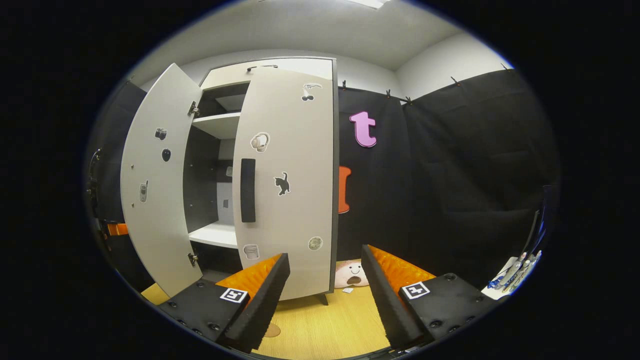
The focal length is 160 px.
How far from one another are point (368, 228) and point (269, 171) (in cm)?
78.7

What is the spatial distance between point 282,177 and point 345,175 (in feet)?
1.976

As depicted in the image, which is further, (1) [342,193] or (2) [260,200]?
(1) [342,193]

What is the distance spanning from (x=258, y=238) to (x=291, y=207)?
130mm

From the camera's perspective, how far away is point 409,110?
101.8cm

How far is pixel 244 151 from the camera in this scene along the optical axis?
357mm

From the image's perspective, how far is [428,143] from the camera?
2.890 feet

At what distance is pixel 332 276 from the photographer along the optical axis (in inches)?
17.17

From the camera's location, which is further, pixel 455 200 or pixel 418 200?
pixel 418 200

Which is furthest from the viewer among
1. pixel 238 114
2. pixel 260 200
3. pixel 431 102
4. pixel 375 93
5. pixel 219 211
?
pixel 375 93

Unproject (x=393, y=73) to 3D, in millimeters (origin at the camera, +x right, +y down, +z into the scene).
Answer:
(824, -1410, 1238)

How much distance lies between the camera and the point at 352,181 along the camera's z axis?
0.943m

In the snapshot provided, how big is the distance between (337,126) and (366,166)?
0.574 metres

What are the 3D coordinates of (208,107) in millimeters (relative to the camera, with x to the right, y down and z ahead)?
(-447, -347, 446)

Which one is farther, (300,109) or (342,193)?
(342,193)

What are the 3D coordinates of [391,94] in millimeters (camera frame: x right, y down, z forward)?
(656, -934, 1149)

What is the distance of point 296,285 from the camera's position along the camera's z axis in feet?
1.297

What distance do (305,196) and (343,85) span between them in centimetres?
108.6

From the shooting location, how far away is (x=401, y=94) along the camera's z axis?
3.857 feet

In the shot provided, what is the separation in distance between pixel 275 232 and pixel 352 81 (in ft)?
4.755

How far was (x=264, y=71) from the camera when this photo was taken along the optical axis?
38.2 centimetres

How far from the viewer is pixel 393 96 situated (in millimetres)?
1050

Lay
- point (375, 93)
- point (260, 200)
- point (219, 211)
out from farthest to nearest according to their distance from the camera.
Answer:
point (375, 93) → point (219, 211) → point (260, 200)
